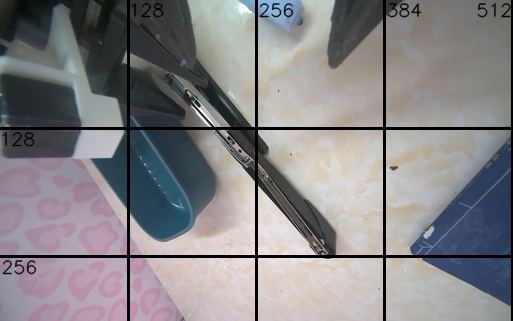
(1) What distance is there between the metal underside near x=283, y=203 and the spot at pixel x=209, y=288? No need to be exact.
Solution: around 36 cm
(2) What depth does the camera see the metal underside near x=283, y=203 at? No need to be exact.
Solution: around 21 cm
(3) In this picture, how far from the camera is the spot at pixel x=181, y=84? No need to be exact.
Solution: around 20 cm
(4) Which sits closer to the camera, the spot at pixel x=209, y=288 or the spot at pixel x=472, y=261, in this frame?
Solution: the spot at pixel x=472, y=261
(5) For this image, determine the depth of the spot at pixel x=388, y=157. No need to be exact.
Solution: around 17 cm
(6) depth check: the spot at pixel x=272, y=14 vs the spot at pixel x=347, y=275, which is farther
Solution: the spot at pixel x=347, y=275
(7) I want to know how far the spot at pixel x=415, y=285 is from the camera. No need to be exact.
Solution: around 21 cm
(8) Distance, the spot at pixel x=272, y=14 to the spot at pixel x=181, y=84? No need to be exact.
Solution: around 12 cm
